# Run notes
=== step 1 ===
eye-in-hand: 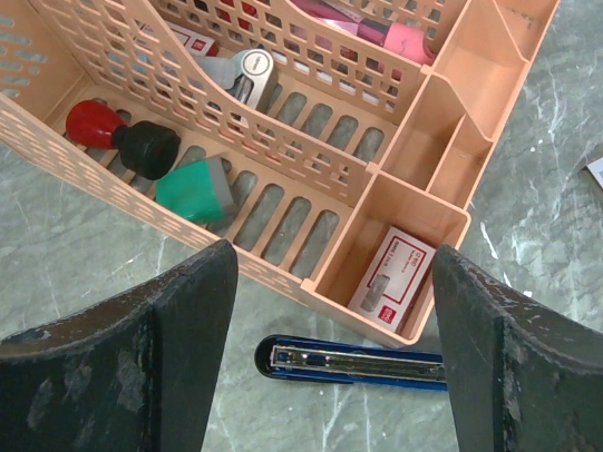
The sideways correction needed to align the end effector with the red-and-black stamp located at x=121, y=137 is 16.3 centimeters left.
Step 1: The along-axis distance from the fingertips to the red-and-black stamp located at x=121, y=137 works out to 16.9 centimeters.
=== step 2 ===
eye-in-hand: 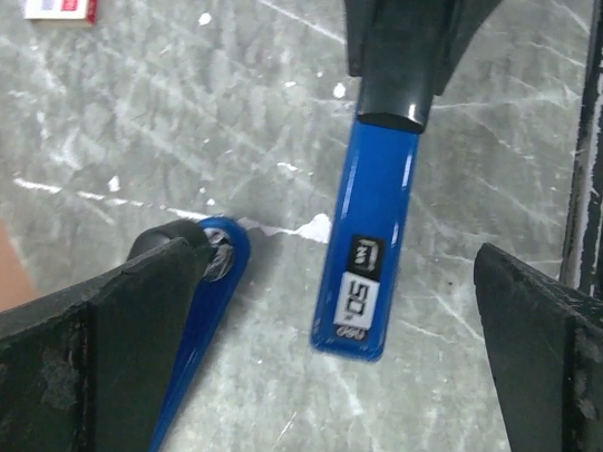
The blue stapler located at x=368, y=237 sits 2.4 centimeters from the gripper's fingertips.
